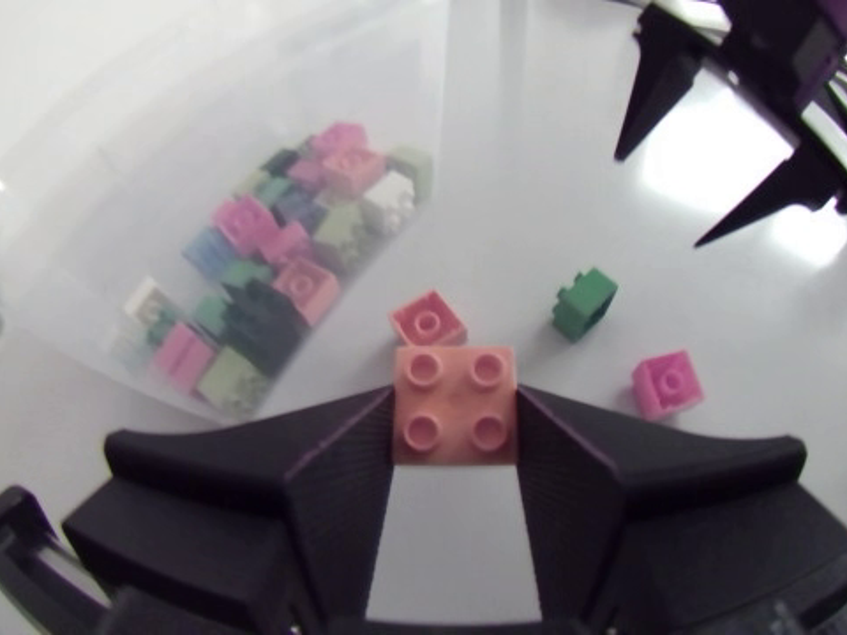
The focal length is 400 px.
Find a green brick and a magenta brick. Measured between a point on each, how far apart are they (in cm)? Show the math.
Green brick: at (586, 298), depth ≈ 21.0 cm
Magenta brick: at (666, 381), depth ≈ 19.5 cm
Gap in the image plane ≈ 6.4 cm
Depth gap = 21.0 − 19.5 = 1.5 cm
Distance = √(gap in the image plane² + depth gap²) = √(6.4² + 1.5²) = 6.6 cm
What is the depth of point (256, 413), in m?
0.21
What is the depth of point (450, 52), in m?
0.48
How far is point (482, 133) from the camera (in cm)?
35.4
